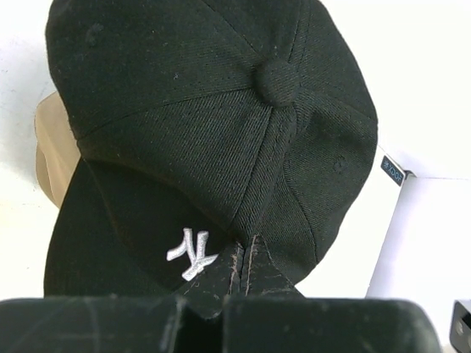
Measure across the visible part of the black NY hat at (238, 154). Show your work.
True span ≈ 14.4 cm
Opposite edges: (82, 154), (374, 155)
Span in the image = √((374 - 82)² + (155 - 154)²) = 292 px
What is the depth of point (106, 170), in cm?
15.3
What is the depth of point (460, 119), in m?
0.592
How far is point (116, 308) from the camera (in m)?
0.033
